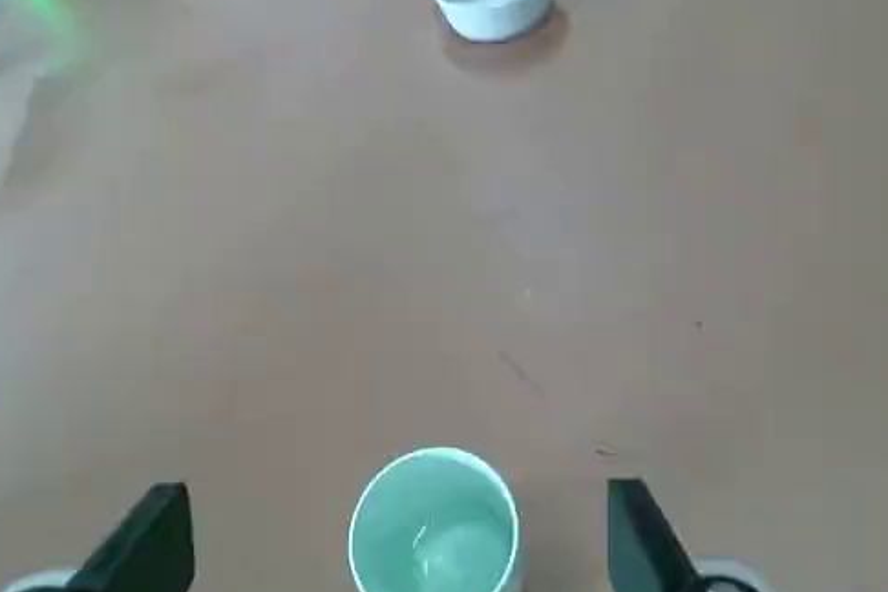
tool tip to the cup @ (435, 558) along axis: 20cm
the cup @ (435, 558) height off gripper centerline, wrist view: down by 14cm
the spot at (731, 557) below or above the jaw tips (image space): below
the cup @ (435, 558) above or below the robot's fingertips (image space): below
